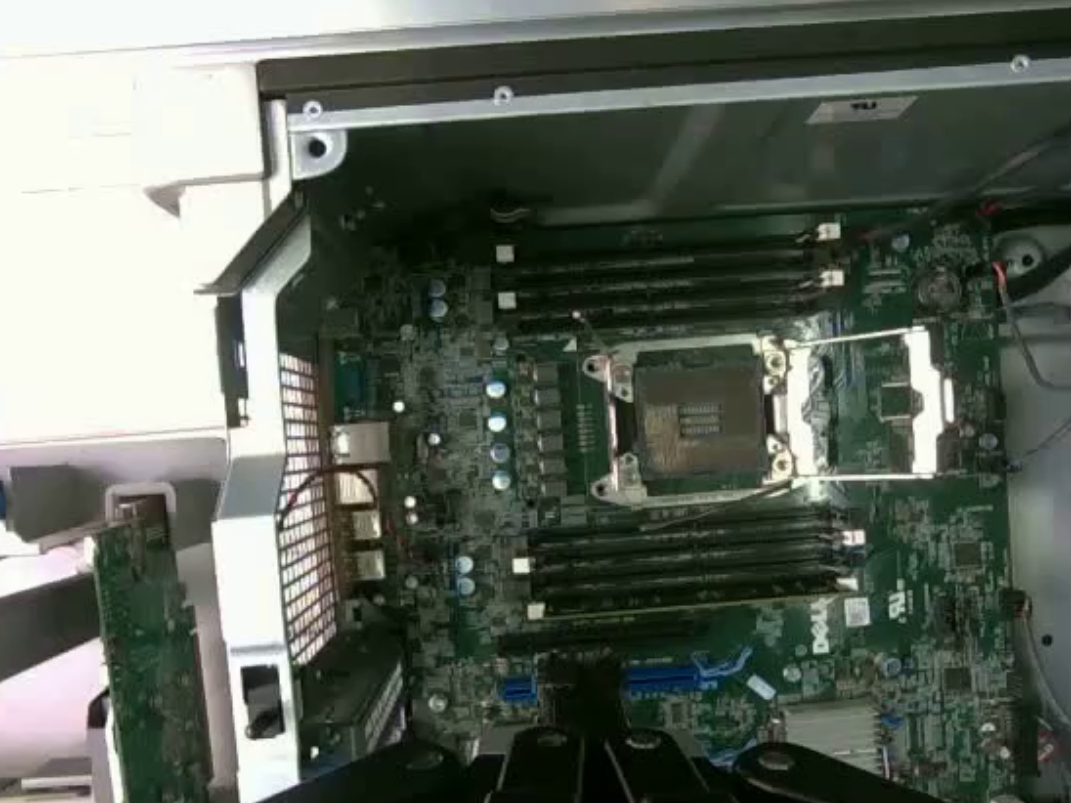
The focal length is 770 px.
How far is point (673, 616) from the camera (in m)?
0.353
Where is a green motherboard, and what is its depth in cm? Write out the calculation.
Location: (804, 596)
Edges: (385, 532), (1006, 506)
Size in the image = √((1006 - 385)² + (532 - 506)²) = 622 px
Physical size ≈ 28.6 cm
Distance = focal length × physical size / size in the image = 770 × 28.6 / 622 = 35.4 cm
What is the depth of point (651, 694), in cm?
35.4
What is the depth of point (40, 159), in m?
0.363
